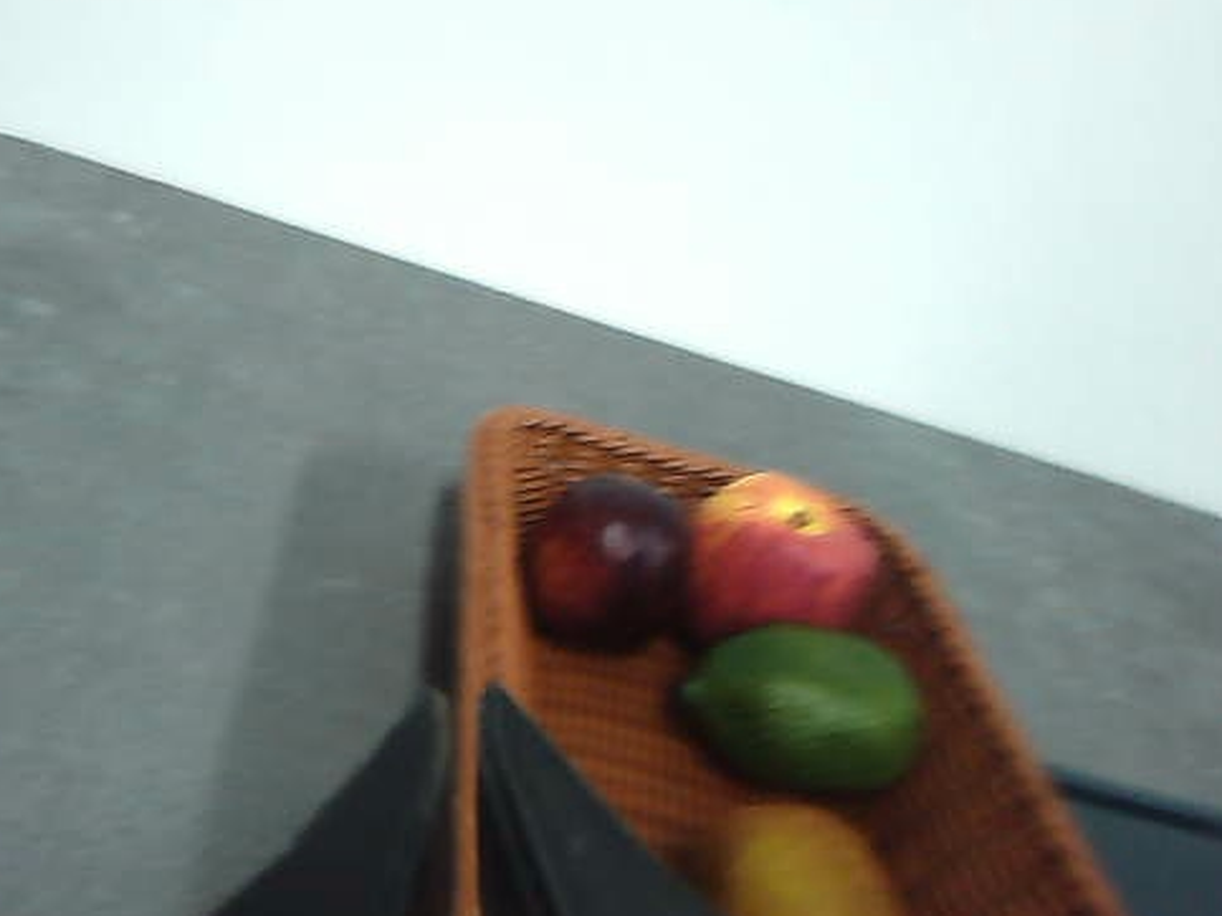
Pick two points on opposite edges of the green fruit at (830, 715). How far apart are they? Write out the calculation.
Real span ≈ 7.9 cm
Opposite edges: (679, 690), (921, 730)
Apparent span = √((921 - 679)² + (730 - 690)²) = 245 px
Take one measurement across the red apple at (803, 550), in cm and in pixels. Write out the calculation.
Real span ≈ 7.0 cm
Opposite edges: (690, 560), (877, 545)
Apparent span = √((877 - 690)² + (560 - 545)²) = 188 px
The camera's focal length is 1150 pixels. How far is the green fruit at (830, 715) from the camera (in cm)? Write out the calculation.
Depth = focal length · real span / apparent span = 1150 · 7.9 / 245 = 37.1 cm
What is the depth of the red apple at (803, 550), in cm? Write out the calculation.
Depth = focal length · real span / apparent span = 1150 · 7.0 / 188 = 42.8 cm
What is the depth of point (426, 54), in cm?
67.1
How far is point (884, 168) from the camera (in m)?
0.711
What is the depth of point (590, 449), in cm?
47.7
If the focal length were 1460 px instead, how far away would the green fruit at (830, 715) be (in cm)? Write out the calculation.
Depth = focal length · real span / apparent span = 1460 · 7.9 / 245 = 47.1 cm
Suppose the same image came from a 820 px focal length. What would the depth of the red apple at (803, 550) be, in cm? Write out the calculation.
Depth = focal length · real span / apparent span = 820 · 7.0 / 188 = 30.5 cm
